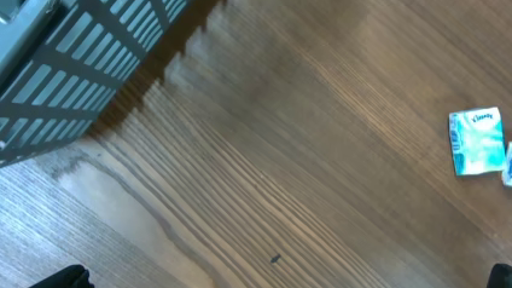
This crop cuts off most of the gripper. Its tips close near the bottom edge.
Operator: Lateral offset, tool tip to the basket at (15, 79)?
Options: 13.5 centimetres to the right | 13.5 centimetres to the left
Robot: 13.5 centimetres to the left
Operator: Along the direction of approach, how far does the basket lie ahead of the tips?
Options: 18.5 centimetres | 29.8 centimetres | 11.5 centimetres | 47.9 centimetres
Robot: 11.5 centimetres
Operator: What's the gripper-frame vertical offset between the gripper's line and the basket?
Robot: 1.8 centimetres up
